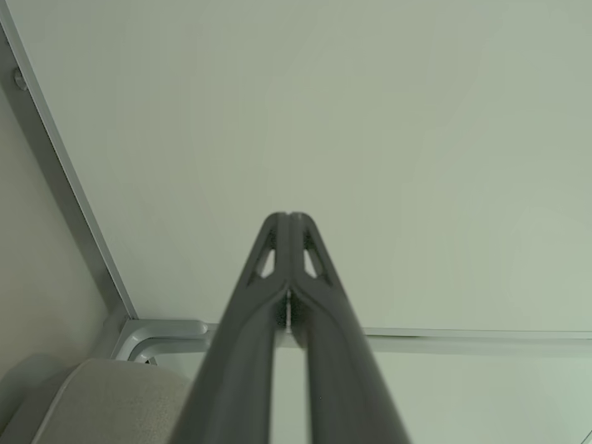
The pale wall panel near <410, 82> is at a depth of 541 mm.
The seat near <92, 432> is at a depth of 562 mm.
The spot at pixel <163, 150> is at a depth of 622 mm.
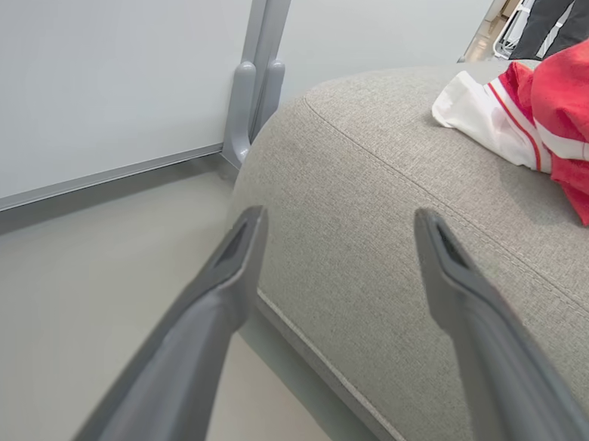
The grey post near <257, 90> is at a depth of 654 mm.
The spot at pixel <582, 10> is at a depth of 1531 mm.
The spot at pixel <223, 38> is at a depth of 537 mm.
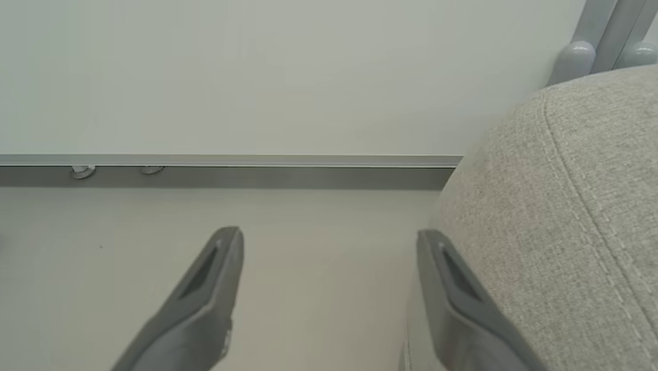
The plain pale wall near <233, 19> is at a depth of 462 mm.
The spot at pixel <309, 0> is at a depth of 449 mm.
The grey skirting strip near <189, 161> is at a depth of 593 mm.
